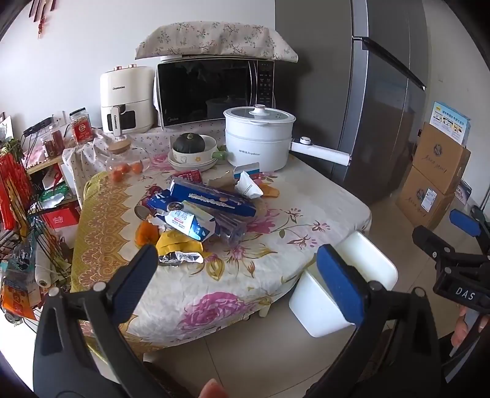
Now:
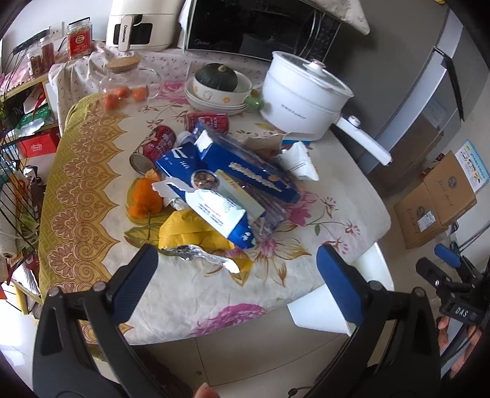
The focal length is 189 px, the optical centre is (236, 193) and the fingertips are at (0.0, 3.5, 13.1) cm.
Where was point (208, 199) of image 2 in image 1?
[175, 215]
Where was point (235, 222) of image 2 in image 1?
[190, 223]
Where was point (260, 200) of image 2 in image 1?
[217, 215]
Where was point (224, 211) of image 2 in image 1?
[183, 219]
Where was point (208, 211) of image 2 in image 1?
[176, 222]
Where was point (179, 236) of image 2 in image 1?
[166, 247]
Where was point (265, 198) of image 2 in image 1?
[224, 216]
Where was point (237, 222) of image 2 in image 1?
[191, 222]
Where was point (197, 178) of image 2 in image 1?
[170, 206]
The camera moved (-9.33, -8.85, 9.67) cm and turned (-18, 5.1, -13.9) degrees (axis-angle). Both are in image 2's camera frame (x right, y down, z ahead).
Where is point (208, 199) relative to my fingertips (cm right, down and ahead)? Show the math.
In image 1: (175, 215)
Lens distortion: small
Corrected for the turn = (175, 215) rotated by (18, -5.1, 13.9) degrees = (158, 137)
Disparity in y = 137 − 199 = -62 px
Pixels from centre = 137 − 193 = -56 px
Depth = (focal length × move down − pixels from centre × move ahead) / disparity = (189 × (-8.85) − (-56) × 9.67) / (-62) = (-1672.65 − (-541.52)) / (-62) = -1131.13 / (-62) = 18.2 cm
Right of the camera = (x − centre x) × depth / focal length = (208 − 236) × 18.2 / 189 = -2.7 cm
Down from the camera = (y − centre y) × depth / focal length = (199 − 193) × 18.2 / 189 = 0.6 cm
From the fingertips = (right, down, depth) − fingertips = (-2.7, 0.6, 18.2) − (0.0, 3.5, 13.1) = (-2.7, -2.9, 5.1) cm
Would the fingertips close on that exact spot? no
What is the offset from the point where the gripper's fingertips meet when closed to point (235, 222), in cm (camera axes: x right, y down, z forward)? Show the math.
In image 1: (190, 223)
Lens distortion: small
Corrected for the turn = (190, 223) rotated by (18, -5.1, 13.9) degrees = (172, 149)
Disparity in y = 149 − 222 = -73 px
Pixels from centre = 149 − 193 = -44 px
Depth = (focal length × move down − pixels from centre × move ahead) / disparity = (189 × (-8.85) − (-44) × 9.67) / (-73) = (-1672.65 − (-425.48)) / (-73) = -1247.17 / (-73) = 17.1 cm
Right of the camera = (x − centre x) × depth / focal length = (235 − 236) × 17.1 / 189 = -0.1 cm
Down from the camera = (y − centre y) × depth / focal length = (222 − 193) × 17.1 / 189 = 2.6 cm
From the fingertips = (right, down, depth) − fingertips = (-0.1, 2.6, 17.1) − (0.0, 3.5, 13.1) = (-0.1, -0.9, 4.0) cm
Would the fingertips close on that exact spot? no
